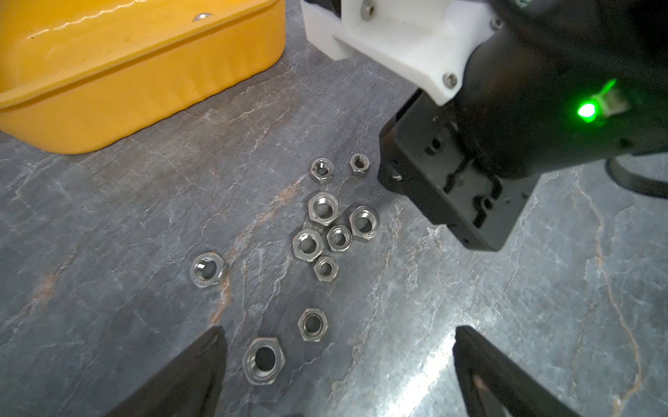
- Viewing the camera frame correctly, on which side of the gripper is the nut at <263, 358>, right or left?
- left
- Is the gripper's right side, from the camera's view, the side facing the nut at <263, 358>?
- no
